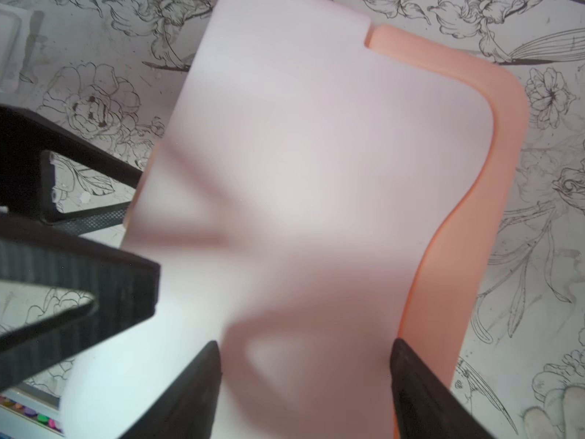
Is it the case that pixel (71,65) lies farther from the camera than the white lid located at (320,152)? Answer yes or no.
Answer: Yes
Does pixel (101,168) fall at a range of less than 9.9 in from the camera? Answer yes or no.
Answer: Yes
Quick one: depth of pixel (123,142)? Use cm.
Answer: About 27.1 cm.
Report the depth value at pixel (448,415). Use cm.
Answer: Roughly 6.1 cm.
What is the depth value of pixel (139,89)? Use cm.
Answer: Close to 27.3 cm.
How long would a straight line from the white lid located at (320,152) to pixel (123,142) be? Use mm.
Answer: Best guess: 260 mm.
